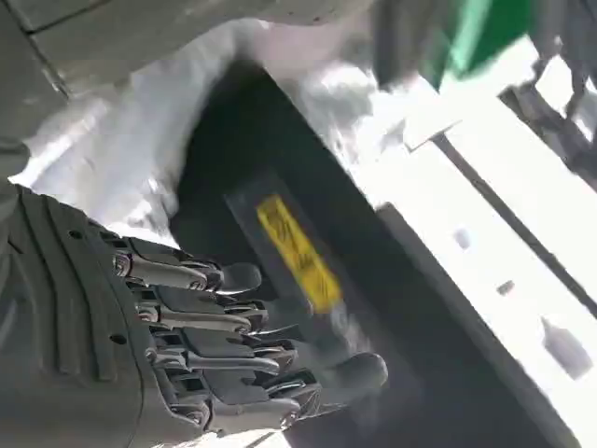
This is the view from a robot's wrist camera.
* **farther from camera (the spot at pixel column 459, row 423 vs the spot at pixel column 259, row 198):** The spot at pixel column 259, row 198.
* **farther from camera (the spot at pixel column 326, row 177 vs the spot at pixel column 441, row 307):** The spot at pixel column 326, row 177.
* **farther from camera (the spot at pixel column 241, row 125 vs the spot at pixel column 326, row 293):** The spot at pixel column 241, row 125.
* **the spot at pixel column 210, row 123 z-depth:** 36.7 cm.
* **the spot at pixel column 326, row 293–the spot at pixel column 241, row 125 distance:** 17.1 cm.
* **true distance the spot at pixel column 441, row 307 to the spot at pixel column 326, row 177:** 13.4 cm.
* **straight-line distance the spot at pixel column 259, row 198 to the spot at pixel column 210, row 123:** 9.2 cm.
